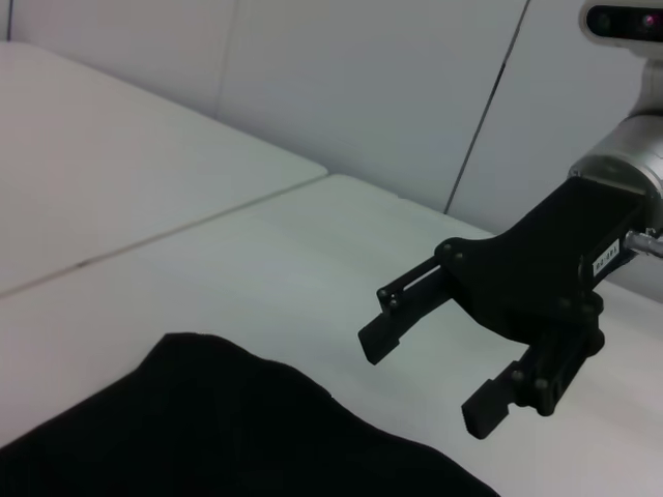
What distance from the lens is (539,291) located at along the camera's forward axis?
283 millimetres

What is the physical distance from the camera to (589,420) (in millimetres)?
478

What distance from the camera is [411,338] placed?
1.695ft

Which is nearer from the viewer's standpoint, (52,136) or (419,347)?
(419,347)

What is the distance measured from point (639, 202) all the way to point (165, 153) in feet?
1.857

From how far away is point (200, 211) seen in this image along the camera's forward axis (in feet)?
2.065

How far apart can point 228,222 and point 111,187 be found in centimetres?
11.7

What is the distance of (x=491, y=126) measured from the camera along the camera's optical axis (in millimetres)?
827

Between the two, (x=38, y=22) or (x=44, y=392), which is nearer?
(x=44, y=392)

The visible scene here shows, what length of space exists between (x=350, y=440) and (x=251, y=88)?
0.683 meters

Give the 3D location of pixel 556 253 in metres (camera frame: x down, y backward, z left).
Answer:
(0.000, -0.297, -0.109)

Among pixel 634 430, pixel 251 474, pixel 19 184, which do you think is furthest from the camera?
pixel 19 184

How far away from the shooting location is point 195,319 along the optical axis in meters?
0.451

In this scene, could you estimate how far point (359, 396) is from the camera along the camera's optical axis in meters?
0.423

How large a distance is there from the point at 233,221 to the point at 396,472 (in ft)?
1.137

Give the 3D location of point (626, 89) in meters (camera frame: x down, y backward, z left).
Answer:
(-0.194, -0.757, -0.358)

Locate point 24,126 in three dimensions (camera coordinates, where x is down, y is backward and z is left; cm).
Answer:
(-13.9, -70.3, 33.1)

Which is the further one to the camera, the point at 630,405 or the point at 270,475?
the point at 630,405

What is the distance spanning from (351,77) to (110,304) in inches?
21.71

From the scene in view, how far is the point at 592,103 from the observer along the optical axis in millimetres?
776

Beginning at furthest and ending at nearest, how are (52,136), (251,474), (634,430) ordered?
1. (52,136)
2. (634,430)
3. (251,474)

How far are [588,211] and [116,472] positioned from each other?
26.1 centimetres

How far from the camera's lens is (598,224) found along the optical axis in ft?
1.004
